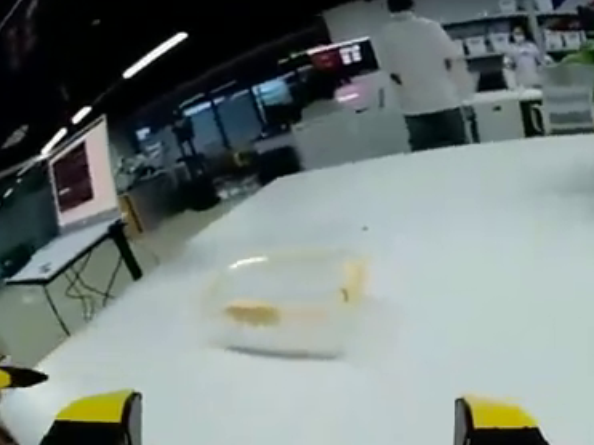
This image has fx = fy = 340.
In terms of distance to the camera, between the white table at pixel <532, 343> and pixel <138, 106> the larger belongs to pixel <138, 106>.
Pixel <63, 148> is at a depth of 0.78m.
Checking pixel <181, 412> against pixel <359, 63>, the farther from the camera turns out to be pixel <359, 63>.
